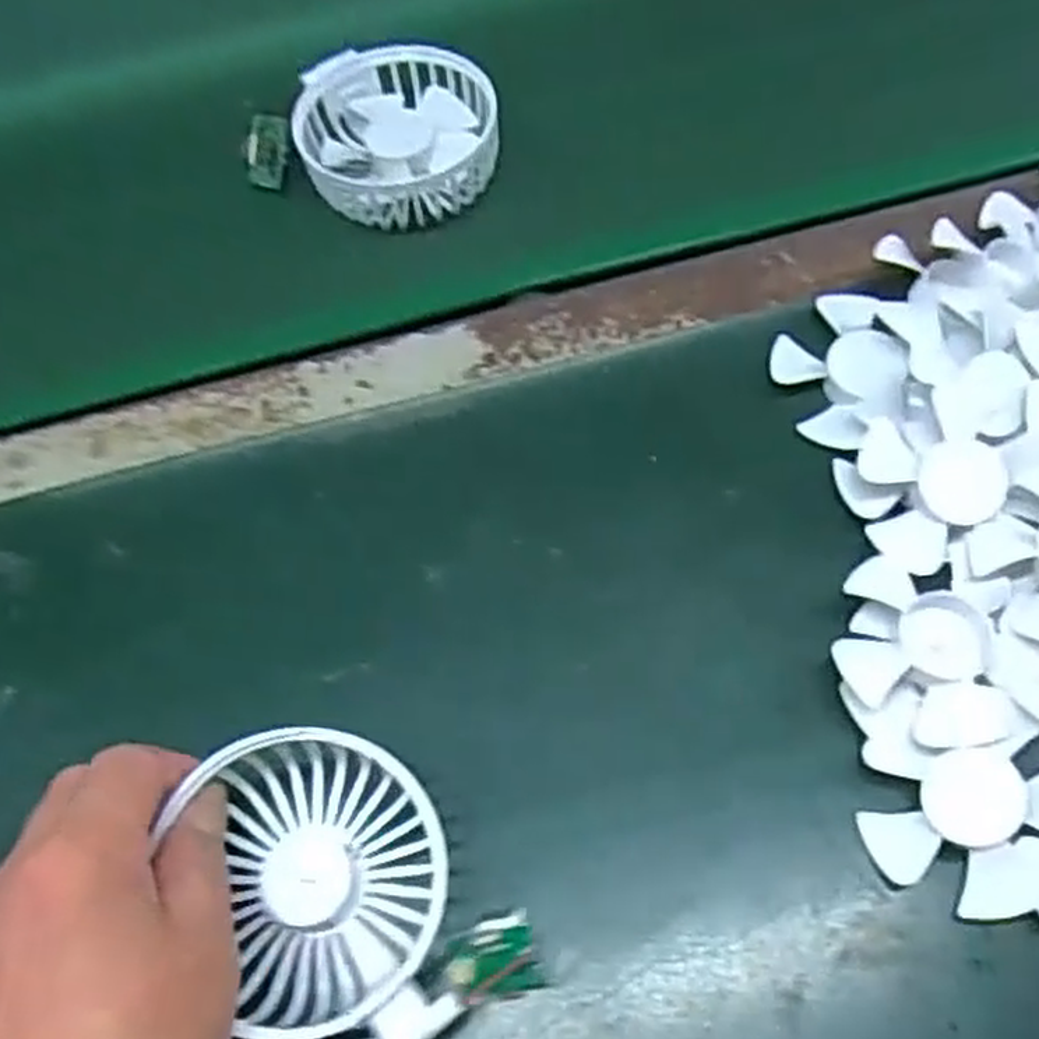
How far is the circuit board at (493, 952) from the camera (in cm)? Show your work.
Edges: (441, 974), (535, 947)
True span ≈ 3.1 cm
Span in pixels = √((535 − 441)² + (974 − 947)²) = 98 px
Focal length ≈ 1060 px
Distance = focal length × true span / span in pixels = 1060 × 3.1 / 98 = 33.5 cm
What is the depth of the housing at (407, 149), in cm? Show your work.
Edges: (290, 134), (500, 134)
True span ≈ 9.6 cm
Span in pixels = 500 − 290 = 210 px
Distance = focal length × true span / span in pixels = 1060 × 9.6 / 210 = 48.5 cm
